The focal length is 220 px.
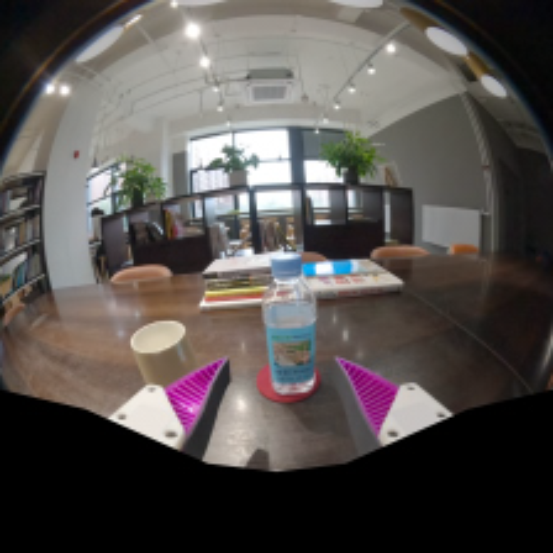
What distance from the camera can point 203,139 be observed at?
17.393 feet

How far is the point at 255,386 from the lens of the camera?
27.3 centimetres

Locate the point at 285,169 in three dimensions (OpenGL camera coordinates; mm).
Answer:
(225, 3071, -5694)

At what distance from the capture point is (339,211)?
1791mm

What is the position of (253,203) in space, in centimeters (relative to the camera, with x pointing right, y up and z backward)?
(-18.3, 54.2, -155.9)

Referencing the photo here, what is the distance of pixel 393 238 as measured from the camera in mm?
2115

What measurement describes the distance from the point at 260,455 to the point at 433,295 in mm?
566

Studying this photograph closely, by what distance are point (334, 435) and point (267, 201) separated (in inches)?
234.50

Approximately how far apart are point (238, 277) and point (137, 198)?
1673 mm

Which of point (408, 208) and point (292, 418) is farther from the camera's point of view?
point (408, 208)

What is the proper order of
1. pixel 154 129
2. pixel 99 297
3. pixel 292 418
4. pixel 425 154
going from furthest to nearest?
1. pixel 154 129
2. pixel 425 154
3. pixel 99 297
4. pixel 292 418

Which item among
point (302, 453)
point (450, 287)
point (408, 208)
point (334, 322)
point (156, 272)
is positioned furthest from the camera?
point (408, 208)

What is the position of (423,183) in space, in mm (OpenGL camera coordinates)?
(2834, 1782, -3174)

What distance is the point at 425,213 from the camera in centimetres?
325.9

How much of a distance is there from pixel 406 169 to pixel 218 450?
5.132 meters

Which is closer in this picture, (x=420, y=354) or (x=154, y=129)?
(x=420, y=354)

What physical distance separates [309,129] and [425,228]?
4.469 metres

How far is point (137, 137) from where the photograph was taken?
4.310 m

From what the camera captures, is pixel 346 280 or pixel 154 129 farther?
pixel 154 129

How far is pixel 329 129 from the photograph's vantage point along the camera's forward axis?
5.403m

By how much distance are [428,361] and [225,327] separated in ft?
1.299

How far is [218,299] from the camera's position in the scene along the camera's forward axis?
53.6 cm

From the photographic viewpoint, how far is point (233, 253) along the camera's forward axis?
1.842m
